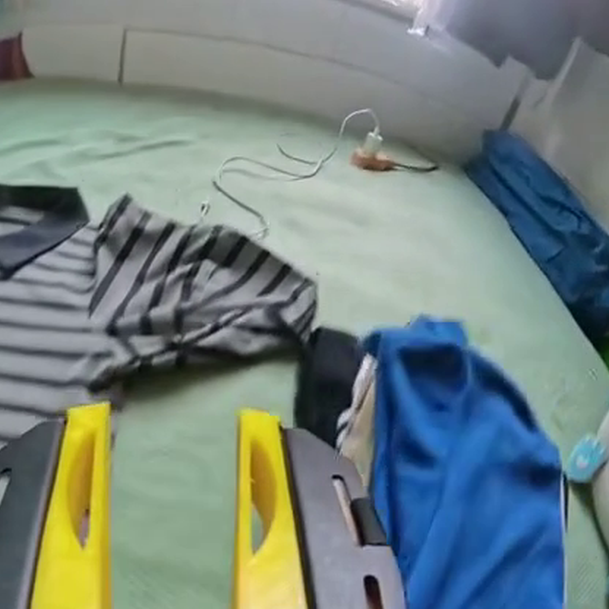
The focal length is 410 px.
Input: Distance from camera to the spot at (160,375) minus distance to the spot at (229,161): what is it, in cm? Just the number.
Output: -47.7
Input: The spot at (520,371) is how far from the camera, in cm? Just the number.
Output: 59.3
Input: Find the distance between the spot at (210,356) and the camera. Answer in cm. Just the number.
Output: 40.1
